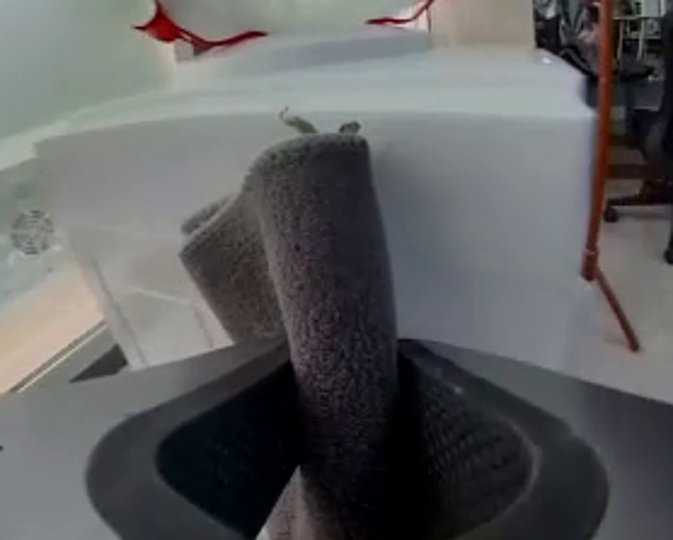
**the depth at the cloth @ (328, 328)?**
About 9.4 cm.

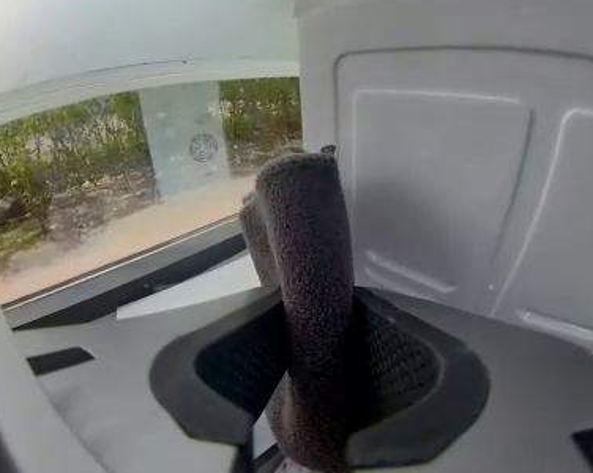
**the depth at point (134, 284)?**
About 45.1 cm.

